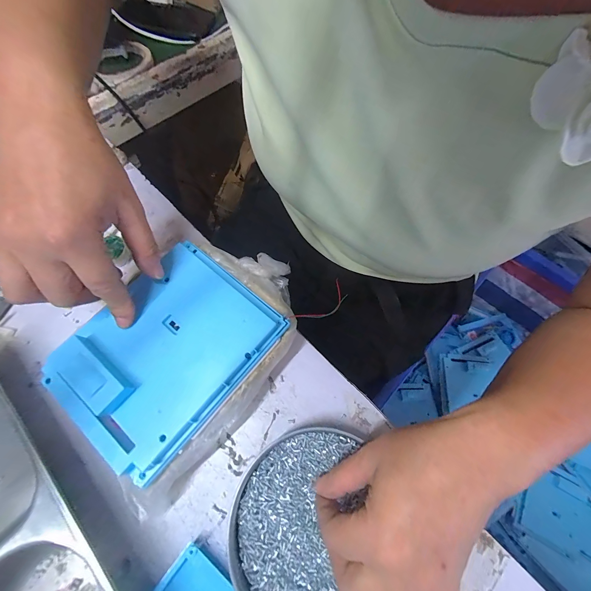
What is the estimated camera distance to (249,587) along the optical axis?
205 millimetres

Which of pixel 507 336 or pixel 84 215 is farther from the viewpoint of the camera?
pixel 507 336

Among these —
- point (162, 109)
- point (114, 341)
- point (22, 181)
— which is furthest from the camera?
point (162, 109)

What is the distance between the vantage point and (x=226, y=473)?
241 mm

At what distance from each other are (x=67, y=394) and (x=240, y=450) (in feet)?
0.465

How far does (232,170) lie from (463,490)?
0.722 m

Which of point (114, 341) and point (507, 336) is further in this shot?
point (507, 336)

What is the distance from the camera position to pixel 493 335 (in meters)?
0.730

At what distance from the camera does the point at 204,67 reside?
43.3cm

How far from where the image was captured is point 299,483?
0.232m

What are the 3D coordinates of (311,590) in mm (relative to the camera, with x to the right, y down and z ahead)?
(12, 219, 207)

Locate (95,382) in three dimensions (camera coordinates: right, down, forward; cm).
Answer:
(-14.2, 6.1, 19.7)

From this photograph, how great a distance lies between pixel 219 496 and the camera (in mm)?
234

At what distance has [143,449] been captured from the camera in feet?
0.641

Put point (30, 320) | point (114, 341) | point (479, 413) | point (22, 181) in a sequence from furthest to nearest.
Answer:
1. point (30, 320)
2. point (114, 341)
3. point (479, 413)
4. point (22, 181)

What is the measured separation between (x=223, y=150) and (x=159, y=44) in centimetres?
31.8

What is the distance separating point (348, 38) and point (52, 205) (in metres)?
0.188

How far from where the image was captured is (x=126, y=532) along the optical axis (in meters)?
0.227

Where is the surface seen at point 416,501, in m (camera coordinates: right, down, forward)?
(0.070, 0.119, 0.160)

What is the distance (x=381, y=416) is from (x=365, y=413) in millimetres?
15

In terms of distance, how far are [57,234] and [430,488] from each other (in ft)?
0.852

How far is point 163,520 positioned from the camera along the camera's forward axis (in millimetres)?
229

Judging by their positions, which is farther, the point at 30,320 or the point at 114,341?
the point at 30,320
